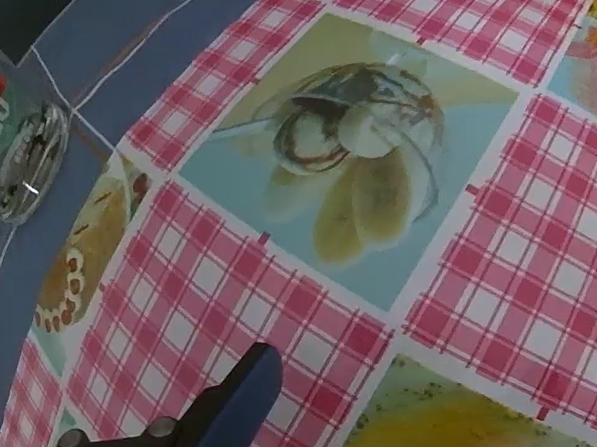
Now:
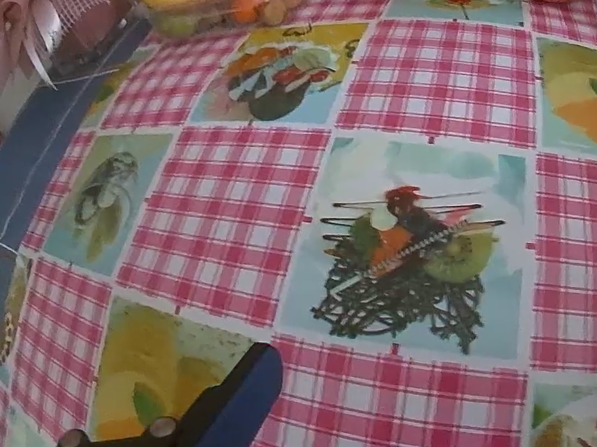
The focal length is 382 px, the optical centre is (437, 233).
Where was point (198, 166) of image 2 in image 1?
[574, 179]
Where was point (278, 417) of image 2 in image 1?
out of view
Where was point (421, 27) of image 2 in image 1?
out of view
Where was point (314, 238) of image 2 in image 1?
out of view
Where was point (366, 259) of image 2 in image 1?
out of view
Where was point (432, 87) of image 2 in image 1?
out of view
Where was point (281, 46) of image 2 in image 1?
out of view
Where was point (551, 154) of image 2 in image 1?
out of view
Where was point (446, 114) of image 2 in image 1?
out of view
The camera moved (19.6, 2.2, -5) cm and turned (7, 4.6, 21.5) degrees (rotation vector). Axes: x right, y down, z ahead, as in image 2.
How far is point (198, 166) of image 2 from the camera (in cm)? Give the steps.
In image 1: (574, 179)
Lens distortion: too large to triangulate
Depth by eye ≈ 21.3 cm
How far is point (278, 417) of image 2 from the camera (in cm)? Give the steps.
In image 1: out of view, so can't triangulate
Depth by eye ≈ 15.2 cm
